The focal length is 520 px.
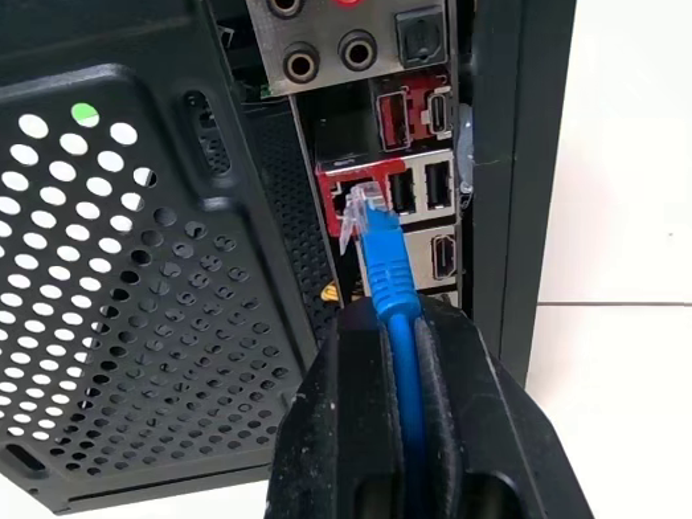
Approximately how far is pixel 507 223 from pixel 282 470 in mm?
99

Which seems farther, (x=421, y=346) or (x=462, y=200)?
(x=462, y=200)

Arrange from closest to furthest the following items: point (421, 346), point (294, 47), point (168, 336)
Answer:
point (421, 346) < point (294, 47) < point (168, 336)

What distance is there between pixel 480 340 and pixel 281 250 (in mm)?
68

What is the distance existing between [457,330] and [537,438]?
0.066 feet

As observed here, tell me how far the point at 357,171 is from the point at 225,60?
0.130 feet

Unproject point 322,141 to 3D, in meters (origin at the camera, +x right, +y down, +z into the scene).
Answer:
(-0.006, -0.030, 0.132)

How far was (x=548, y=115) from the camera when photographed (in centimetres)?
11.8

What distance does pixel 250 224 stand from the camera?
125mm

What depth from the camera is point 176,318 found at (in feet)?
0.466

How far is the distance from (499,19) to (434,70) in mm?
17

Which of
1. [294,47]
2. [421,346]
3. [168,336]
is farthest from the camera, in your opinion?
[168,336]

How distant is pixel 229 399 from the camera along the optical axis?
0.170 m

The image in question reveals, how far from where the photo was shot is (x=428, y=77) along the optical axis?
115mm

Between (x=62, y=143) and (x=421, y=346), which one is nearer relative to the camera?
(x=421, y=346)

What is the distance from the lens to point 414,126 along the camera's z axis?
0.401ft

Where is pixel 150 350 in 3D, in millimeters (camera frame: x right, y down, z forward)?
(-57, 26, 149)

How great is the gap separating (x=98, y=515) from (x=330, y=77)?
0.631 ft

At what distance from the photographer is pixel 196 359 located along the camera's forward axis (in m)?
0.154

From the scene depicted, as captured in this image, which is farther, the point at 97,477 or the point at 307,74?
the point at 97,477

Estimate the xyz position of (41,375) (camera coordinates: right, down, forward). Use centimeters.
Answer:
(-8.9, 3.4, 15.0)

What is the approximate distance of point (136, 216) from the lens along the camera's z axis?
0.119 meters

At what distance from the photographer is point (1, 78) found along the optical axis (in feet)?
0.315
